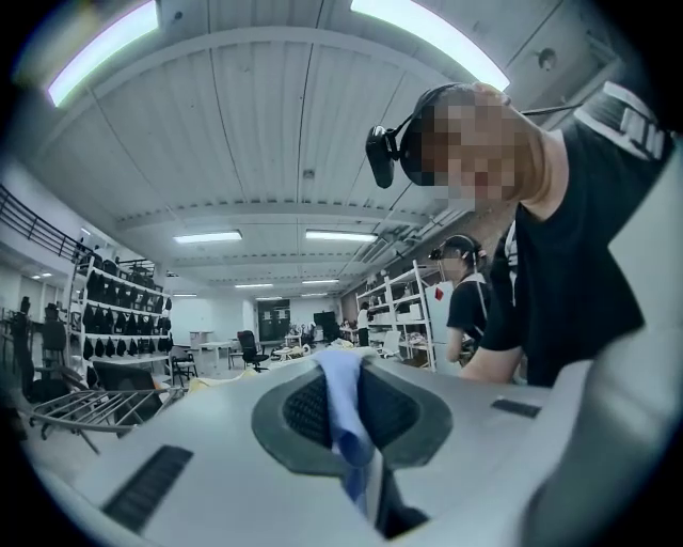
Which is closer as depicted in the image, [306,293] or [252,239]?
[252,239]

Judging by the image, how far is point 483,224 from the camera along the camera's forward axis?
6.158ft

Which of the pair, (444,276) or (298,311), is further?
(298,311)

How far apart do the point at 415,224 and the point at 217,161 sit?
3129 millimetres

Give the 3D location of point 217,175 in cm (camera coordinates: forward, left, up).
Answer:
(145.9, 153.3, 119.9)

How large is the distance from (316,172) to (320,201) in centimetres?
55.1

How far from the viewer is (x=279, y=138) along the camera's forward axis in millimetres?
1252

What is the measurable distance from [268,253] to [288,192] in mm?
2167

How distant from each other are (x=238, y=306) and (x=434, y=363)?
5529 millimetres

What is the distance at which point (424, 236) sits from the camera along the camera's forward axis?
9.329 ft

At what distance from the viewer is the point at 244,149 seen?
4.141 feet

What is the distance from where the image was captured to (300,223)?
9.141 ft

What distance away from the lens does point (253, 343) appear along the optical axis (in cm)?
370.9

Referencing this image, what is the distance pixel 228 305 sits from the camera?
459.1 centimetres

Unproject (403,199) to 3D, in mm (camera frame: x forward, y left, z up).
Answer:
(2383, -975, 1228)

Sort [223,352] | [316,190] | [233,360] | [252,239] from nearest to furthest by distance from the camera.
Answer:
[316,190]
[252,239]
[233,360]
[223,352]

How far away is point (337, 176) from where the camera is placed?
73.69 inches
